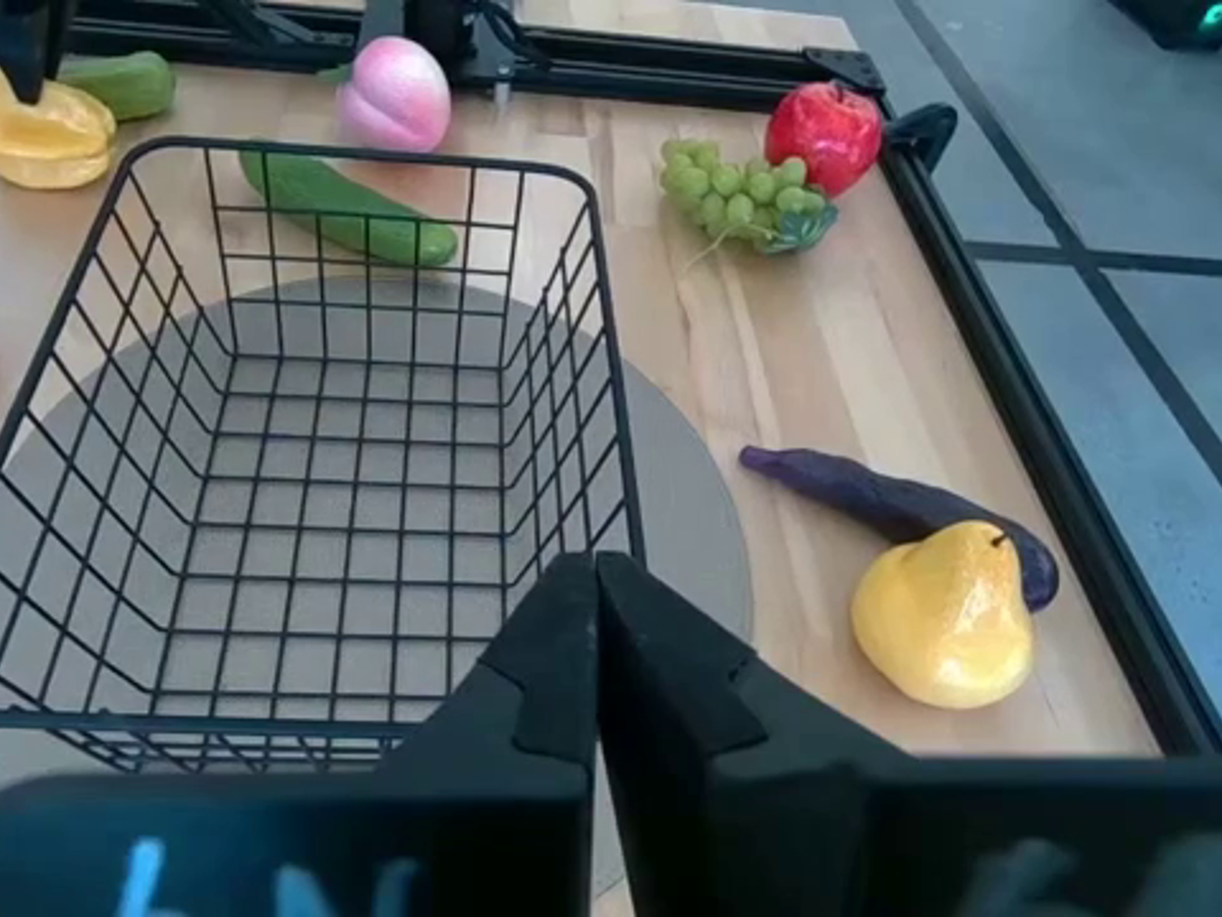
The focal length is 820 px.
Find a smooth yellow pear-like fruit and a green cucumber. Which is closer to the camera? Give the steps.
Smooth yellow pear-like fruit: pixel (940, 612), depth ≈ 35.4 cm
Green cucumber: pixel (126, 80), depth ≈ 58.7 cm
Comparison: 35.4 < 58.7
Closer: smooth yellow pear-like fruit
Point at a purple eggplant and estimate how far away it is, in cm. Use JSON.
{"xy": [907, 508], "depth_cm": 42.5}
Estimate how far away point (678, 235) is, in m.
0.59
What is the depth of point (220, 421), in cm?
45.2
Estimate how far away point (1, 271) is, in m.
0.50
